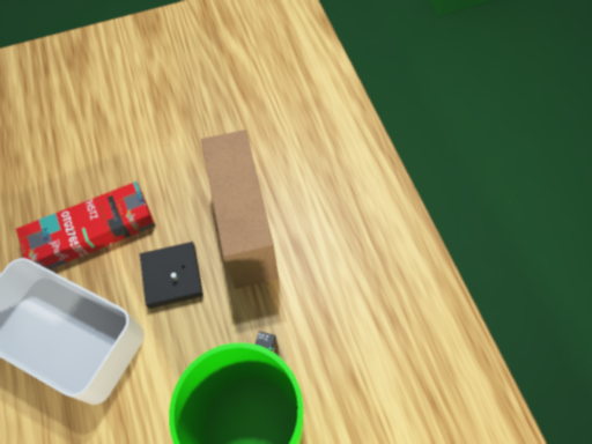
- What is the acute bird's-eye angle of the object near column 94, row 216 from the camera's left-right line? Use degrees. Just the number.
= 25
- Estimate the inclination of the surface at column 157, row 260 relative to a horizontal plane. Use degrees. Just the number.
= 0
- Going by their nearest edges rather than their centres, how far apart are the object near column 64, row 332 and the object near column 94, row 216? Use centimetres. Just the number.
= 0.6
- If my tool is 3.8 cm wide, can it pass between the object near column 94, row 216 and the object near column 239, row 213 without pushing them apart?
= yes
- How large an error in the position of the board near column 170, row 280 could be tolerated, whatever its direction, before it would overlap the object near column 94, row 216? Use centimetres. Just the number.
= 3.5
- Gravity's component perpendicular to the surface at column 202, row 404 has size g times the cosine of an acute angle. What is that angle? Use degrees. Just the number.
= 87
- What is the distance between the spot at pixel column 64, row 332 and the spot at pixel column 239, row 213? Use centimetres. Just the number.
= 25.0
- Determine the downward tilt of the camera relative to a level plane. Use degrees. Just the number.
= 63
